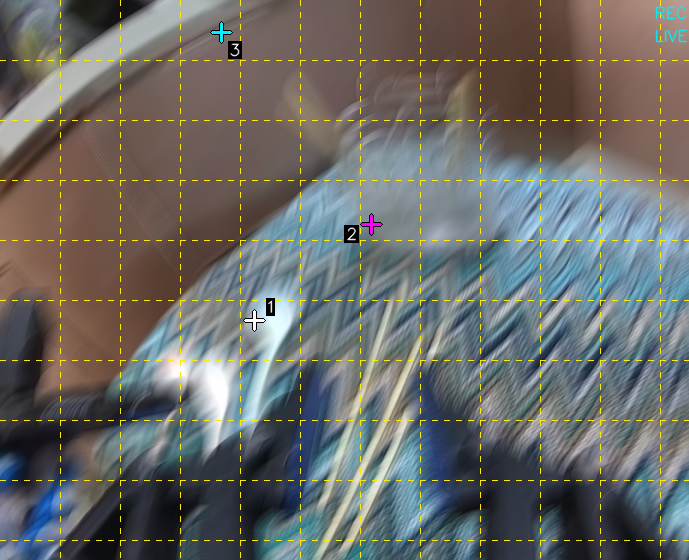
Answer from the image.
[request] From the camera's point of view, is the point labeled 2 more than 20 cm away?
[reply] yes
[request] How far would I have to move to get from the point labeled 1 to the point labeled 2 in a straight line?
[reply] approx. 14 cm
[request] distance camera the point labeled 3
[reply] approx. 36 cm
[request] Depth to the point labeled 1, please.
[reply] approx. 34 cm
